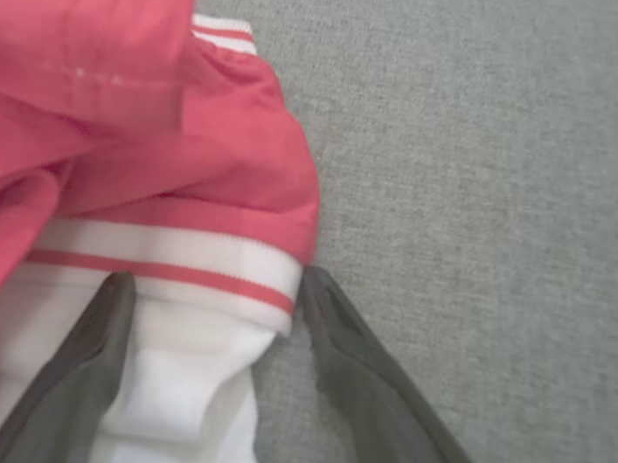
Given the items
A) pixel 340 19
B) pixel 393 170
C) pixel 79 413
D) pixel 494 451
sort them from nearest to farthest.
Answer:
pixel 79 413 < pixel 494 451 < pixel 393 170 < pixel 340 19

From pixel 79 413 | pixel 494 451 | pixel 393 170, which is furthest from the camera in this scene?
pixel 393 170

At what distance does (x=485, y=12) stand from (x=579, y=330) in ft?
0.342

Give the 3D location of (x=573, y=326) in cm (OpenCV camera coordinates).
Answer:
(5.4, 2.0, 10.0)

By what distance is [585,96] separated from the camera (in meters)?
0.135

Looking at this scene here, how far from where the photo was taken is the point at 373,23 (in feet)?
0.464

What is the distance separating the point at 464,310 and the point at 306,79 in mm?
74

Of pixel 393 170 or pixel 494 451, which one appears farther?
pixel 393 170

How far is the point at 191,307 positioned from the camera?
0.285ft

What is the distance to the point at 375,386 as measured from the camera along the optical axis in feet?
0.247

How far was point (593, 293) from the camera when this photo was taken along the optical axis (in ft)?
0.341

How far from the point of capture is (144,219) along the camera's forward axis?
0.297 feet

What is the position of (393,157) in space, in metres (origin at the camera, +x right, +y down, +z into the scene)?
(0.021, -0.019, 0.115)

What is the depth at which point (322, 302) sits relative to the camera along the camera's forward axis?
0.090 meters

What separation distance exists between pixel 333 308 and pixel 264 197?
2.8cm

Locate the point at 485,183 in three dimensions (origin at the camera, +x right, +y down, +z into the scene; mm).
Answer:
(42, -11, 115)

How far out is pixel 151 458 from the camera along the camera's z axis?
0.241 ft

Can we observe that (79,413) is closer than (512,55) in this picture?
Yes

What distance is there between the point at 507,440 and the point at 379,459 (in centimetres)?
3.1

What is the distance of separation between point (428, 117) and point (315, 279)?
0.058 m

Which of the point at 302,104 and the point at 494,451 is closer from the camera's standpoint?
the point at 494,451

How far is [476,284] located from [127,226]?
7.8cm

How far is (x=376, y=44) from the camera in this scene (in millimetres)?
136
